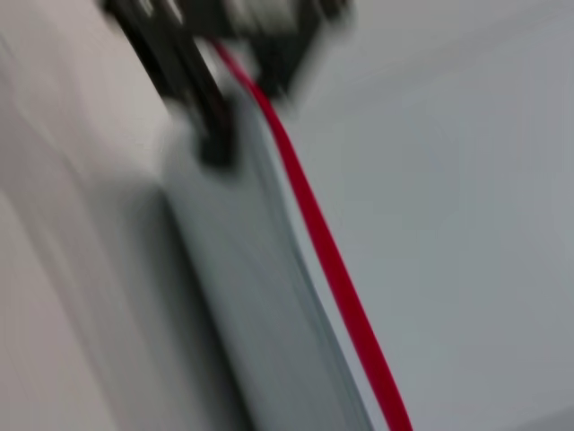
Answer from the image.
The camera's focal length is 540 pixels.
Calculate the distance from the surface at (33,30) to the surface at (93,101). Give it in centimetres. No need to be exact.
5 centimetres.
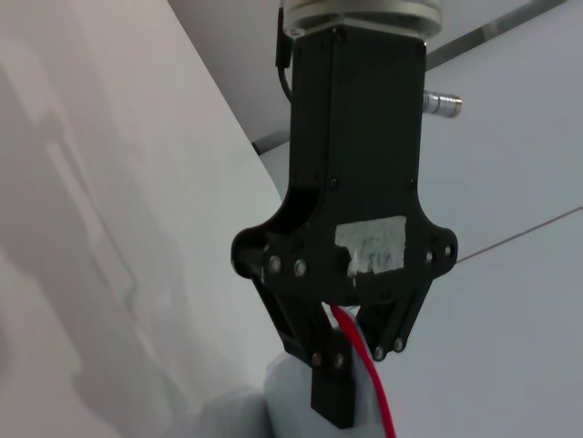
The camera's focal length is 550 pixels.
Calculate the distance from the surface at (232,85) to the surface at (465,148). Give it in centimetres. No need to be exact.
38 centimetres.
